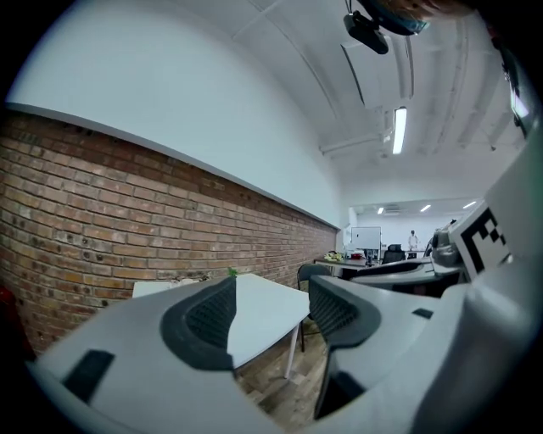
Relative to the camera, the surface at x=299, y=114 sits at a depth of 163 centimeters.
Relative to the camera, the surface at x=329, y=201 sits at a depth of 233 centimeters.
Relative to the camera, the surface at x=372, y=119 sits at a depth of 164 centimeters.
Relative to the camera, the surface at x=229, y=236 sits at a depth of 86 centimeters.
